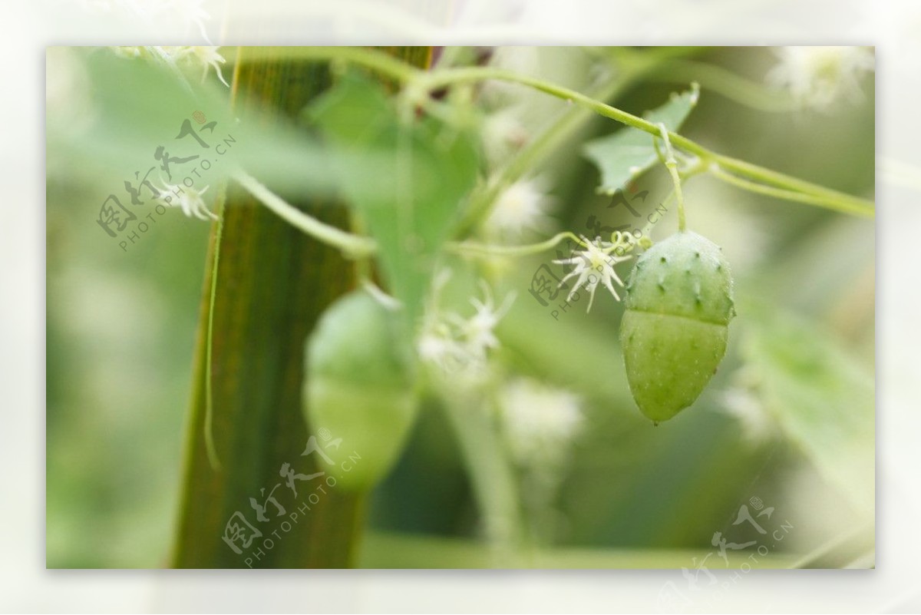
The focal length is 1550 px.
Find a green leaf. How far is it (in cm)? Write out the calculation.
Pixel: (397, 180)
Endpoints: (358, 77), (420, 309)
Size in the image = sqrt((420 - 358)^2 + (309 - 77)^2) = 240 px
Real size: about 2.2 cm
Depth = focal length * real size / size in the image = 1550 * 2.2 / 240 = 14.2 cm
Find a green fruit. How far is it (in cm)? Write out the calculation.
Pixel: (359, 388)
Endpoints: (355, 291), (367, 488)
Size in the image = sqrt((367 - 355)^2 + (488 - 291)^2) = 197 px
Real size: about 1.8 cm
Depth = focal length * real size / size in the image = 1550 * 1.8 / 197 = 14.2 cm
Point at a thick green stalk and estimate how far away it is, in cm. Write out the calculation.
Pixel: (263, 365)
Endpoints: (252, 563), (285, 59)
Size in the image = sqrt((285 - 252)^2 + (563 - 59)^2) = 505 px
Real size: about 5.0 cm
Depth = focal length * real size / size in the image = 1550 * 5.0 / 505 = 15.3 cm
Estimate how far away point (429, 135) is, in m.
0.15
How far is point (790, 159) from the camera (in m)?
0.17
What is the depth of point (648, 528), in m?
0.17
